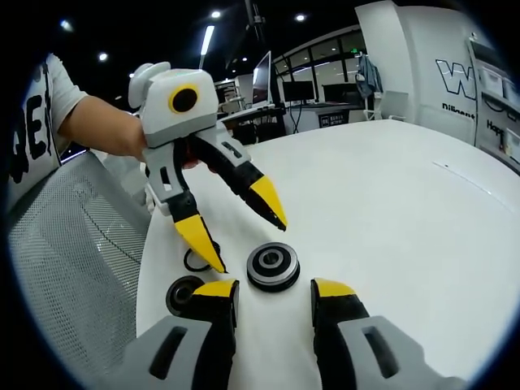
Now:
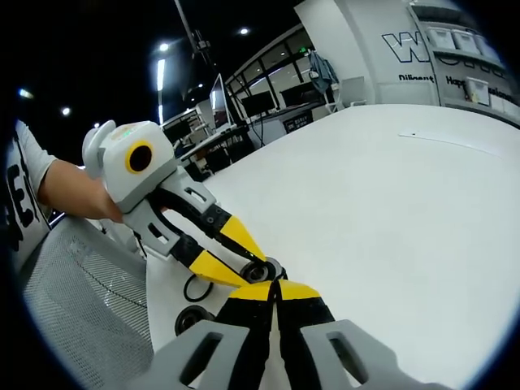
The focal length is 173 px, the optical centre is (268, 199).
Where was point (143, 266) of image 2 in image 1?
[147, 220]
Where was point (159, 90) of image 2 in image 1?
[202, 54]
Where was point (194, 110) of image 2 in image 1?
[233, 82]
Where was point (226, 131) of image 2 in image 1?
[263, 108]
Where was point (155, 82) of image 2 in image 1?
[200, 46]
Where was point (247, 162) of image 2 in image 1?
[277, 143]
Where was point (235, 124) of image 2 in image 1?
[273, 104]
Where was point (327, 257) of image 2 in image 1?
[344, 260]
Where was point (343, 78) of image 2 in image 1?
[388, 89]
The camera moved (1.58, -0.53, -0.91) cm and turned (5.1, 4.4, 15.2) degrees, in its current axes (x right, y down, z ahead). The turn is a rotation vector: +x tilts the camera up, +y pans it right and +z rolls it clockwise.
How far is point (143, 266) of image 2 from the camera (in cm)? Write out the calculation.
In image 1: (147, 220)
Lens distortion: too large to triangulate
Depth by eye ≈ 25.6 cm
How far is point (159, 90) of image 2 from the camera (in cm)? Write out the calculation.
In image 1: (202, 54)
Lens distortion: too large to triangulate
Depth by eye ≈ 258.4 cm
